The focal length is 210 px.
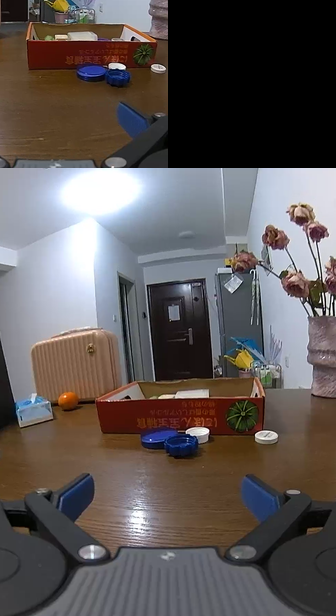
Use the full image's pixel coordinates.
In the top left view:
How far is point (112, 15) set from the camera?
6.056 ft

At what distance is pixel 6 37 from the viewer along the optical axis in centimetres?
69.9

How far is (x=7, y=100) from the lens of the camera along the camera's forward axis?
0.34 m

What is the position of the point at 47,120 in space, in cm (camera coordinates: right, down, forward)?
(-5.4, 5.6, 30.7)

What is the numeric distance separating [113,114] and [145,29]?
1168 millimetres

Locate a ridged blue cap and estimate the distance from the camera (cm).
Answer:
(118, 77), 41.8 cm

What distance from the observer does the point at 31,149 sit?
0.25 metres

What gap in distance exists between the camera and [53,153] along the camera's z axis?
0.809ft

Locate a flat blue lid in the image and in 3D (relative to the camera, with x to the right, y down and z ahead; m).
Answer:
(91, 73), at (0.016, -0.022, 0.439)

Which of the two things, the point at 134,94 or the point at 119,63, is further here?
the point at 119,63

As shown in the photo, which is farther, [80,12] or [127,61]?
[80,12]

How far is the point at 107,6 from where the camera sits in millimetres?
1936

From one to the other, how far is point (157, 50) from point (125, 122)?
609 millimetres

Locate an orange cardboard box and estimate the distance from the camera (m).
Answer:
(92, 56), 0.478 m

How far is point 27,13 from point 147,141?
16.544ft

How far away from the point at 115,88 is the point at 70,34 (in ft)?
0.93

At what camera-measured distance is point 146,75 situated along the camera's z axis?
485 millimetres

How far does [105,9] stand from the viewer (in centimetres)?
199.8

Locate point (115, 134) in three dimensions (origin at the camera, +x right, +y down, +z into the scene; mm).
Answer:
(47, 74, 290)

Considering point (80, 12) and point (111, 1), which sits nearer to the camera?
point (111, 1)
